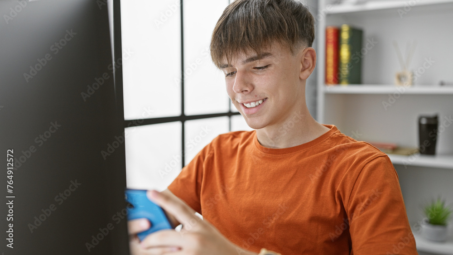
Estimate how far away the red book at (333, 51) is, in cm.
213.1
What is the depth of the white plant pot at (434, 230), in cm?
188.8
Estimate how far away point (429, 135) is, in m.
1.94
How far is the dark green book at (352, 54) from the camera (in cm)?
212.7
